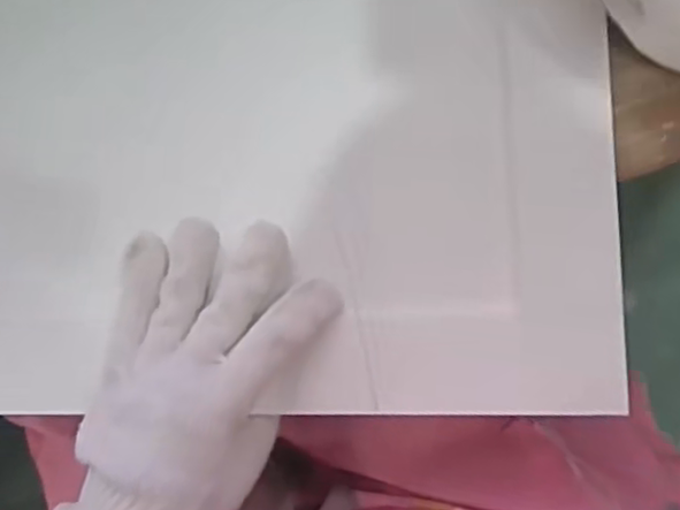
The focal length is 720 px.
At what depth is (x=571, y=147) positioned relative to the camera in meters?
0.344

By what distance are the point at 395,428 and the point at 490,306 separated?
13.0 centimetres

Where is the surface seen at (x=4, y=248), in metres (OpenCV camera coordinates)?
(-0.184, -0.005, 0.390)

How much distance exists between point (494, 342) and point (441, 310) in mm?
29

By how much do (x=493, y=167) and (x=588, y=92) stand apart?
0.184 feet

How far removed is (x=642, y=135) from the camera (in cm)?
34.6

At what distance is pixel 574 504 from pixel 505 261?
161 mm

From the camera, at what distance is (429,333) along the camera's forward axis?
36.7cm

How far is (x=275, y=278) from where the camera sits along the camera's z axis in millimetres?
368

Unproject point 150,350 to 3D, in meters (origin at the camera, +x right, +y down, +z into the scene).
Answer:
(-0.094, 0.045, 0.360)

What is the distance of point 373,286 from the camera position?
370mm

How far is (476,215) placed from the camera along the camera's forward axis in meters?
0.359

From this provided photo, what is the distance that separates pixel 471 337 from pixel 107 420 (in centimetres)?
17.9

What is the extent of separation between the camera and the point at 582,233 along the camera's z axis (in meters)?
0.347

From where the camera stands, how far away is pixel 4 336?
15.62 inches

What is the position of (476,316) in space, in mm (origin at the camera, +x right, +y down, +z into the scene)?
(66, 28, 362)

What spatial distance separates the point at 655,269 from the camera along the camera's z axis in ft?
3.684

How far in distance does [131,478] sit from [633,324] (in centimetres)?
96.0
